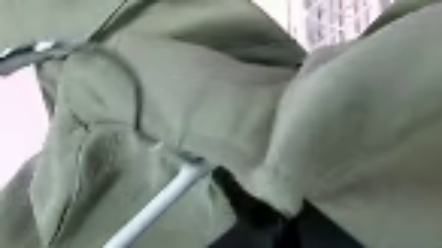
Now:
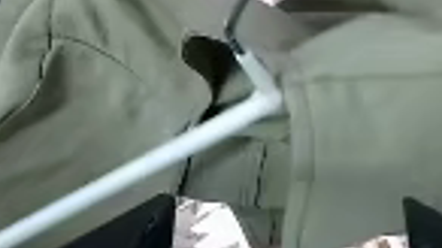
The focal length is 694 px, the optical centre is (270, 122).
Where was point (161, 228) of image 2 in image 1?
on the gripper
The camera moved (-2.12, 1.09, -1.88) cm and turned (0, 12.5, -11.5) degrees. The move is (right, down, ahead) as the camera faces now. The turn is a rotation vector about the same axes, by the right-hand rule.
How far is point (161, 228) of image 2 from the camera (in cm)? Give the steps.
Match in image 1: it moves with the camera, so can't triangulate
Depth ~ 15.3 cm
